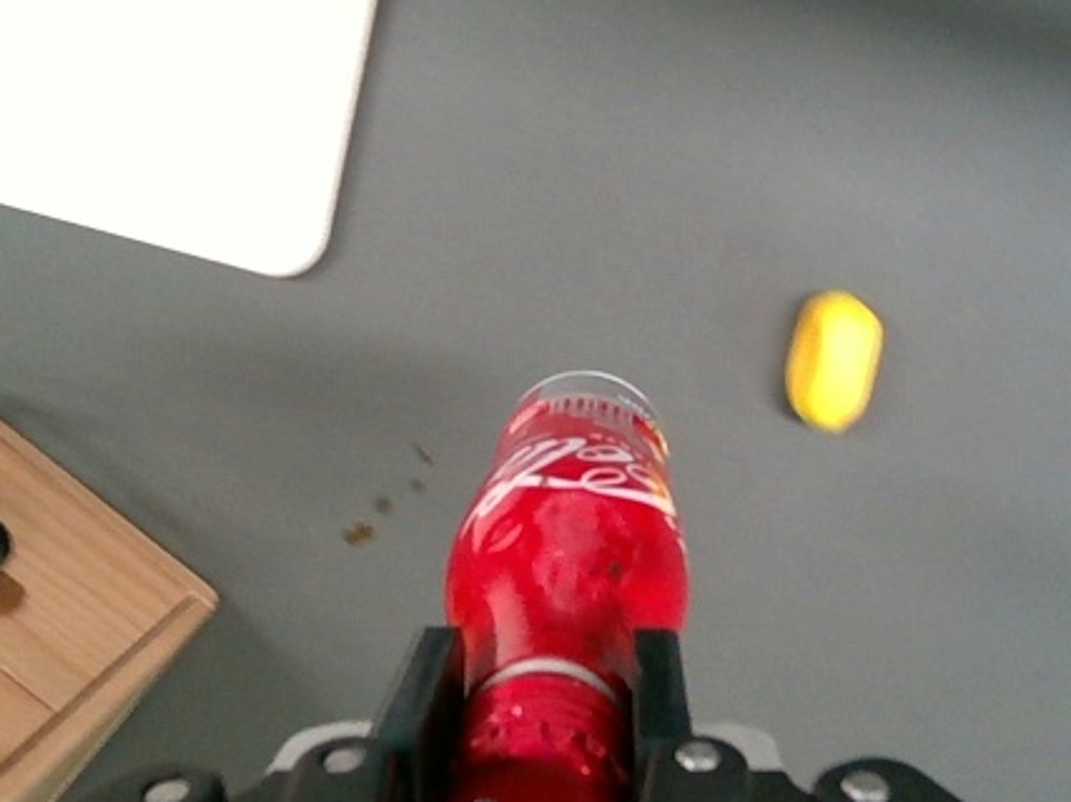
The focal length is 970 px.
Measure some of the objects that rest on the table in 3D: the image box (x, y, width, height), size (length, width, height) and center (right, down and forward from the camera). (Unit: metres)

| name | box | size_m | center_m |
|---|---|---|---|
| yellow oval object | [785, 291, 98, 143] | [0.081, 0.049, 0.045] | [0.181, -0.026, 0.582] |

